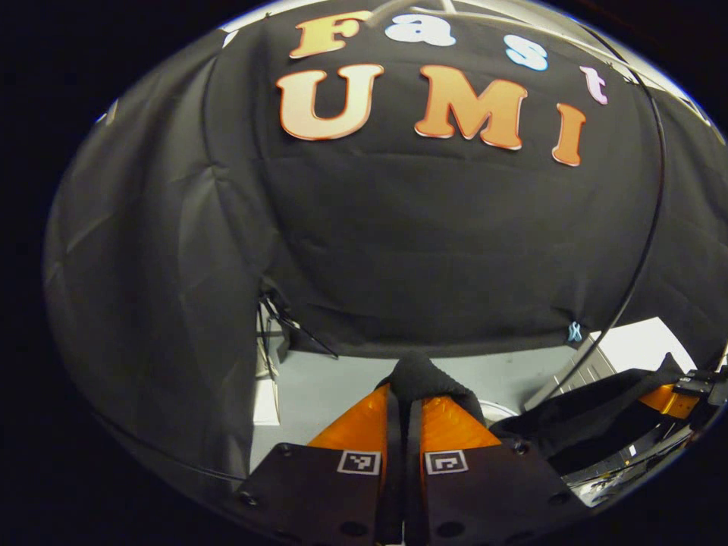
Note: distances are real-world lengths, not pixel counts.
Tell me how far it is between the point at x=356, y=389 and the point at x=438, y=142.

1.193m

How far does the point at x=356, y=389 lie from the point of view of this shot?

1.030m

Which is nearer in depth, the point at x=383, y=227 or the point at x=438, y=142?

The point at x=438, y=142

